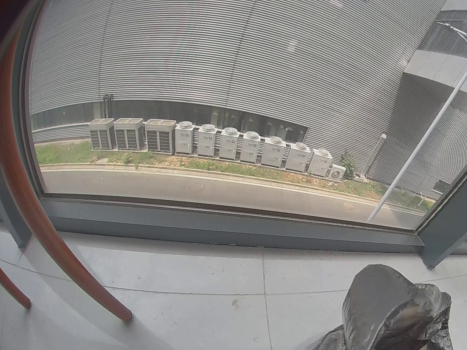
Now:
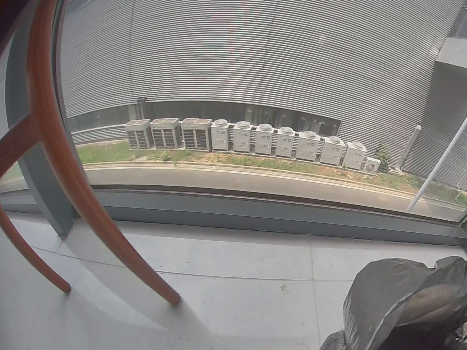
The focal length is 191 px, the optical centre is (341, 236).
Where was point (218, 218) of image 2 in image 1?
[177, 225]
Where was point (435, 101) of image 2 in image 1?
[401, 111]
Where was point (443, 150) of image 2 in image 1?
[407, 160]
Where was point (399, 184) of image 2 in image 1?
[363, 190]
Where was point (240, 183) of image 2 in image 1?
[201, 188]
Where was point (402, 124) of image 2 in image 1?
[367, 133]
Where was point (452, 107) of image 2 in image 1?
[418, 118]
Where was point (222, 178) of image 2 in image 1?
[183, 182]
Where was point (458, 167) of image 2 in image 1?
[422, 177]
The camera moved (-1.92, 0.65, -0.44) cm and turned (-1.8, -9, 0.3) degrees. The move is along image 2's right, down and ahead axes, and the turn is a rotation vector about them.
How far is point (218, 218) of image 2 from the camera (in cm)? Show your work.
Match in image 1: (177, 225)
Lens distortion: too large to triangulate
Depth ≈ 42.7 cm
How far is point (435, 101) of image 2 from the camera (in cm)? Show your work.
Match in image 1: (401, 111)
Lens distortion: too large to triangulate
Depth ≈ 37.0 cm
